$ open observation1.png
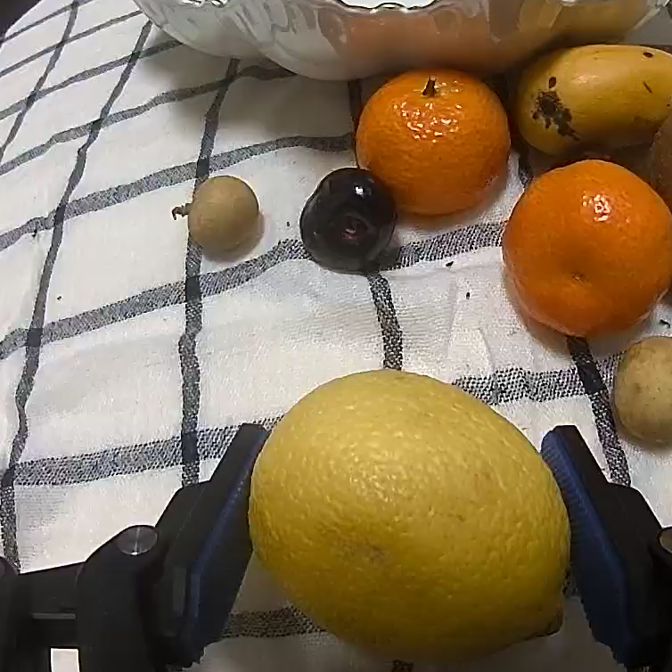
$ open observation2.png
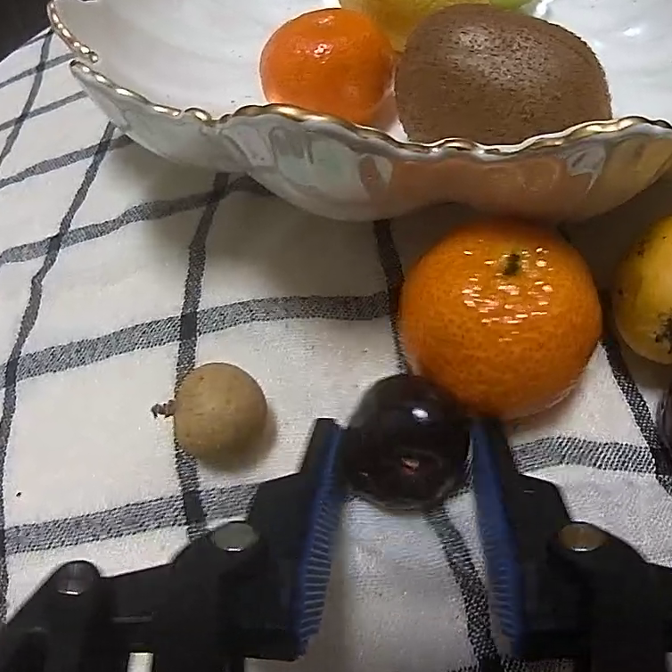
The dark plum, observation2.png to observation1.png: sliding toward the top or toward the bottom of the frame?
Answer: toward the top
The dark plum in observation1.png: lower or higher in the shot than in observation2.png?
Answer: higher
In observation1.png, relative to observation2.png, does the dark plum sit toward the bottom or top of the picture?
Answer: top
